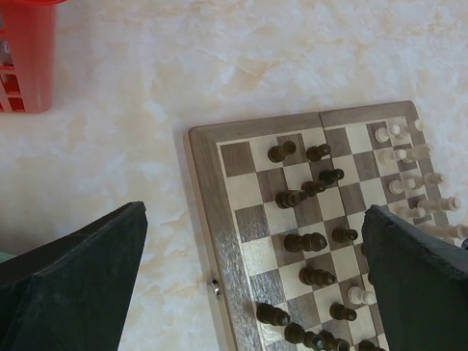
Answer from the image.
Which way should the gripper move sideways to line up with the board near (x=239, y=182), left or right? left
In this photo, is the gripper on the left or the right side of the dark pawn near (x=269, y=314)? left
If the gripper travels 30 cm the way it's pointing, do its fingertips stop short of the point level with the board near (x=239, y=182)? True or false? false
Is the board near (x=239, y=182) located up or down from the dark pawn near (x=269, y=314), as seen in the picture? up
Is 6 cm of forward travel enough to carry the fingertips beyond the point where they line up with the dark pawn near (x=269, y=314)? True or false? true
